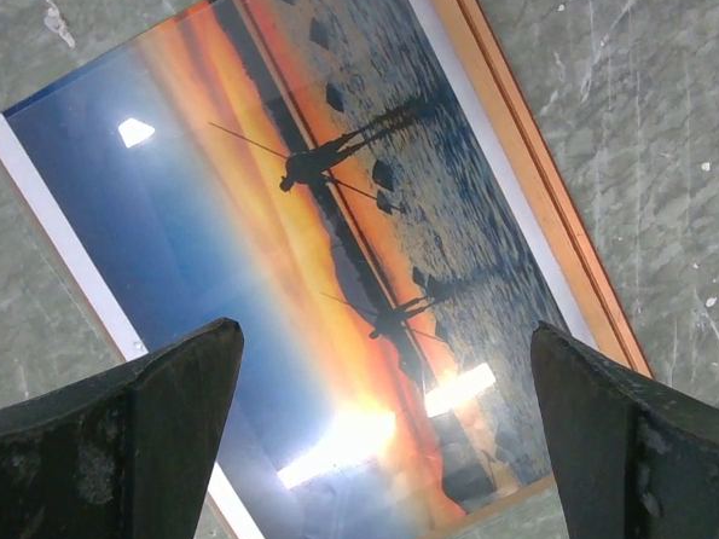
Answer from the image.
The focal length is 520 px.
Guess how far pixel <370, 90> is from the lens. 33.9 cm
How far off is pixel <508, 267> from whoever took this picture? 34.9 cm
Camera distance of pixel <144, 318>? 37.3 cm
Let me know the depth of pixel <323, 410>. 37.4 cm
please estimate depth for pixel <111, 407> 8.9 cm
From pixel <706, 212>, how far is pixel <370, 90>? 24.4 cm
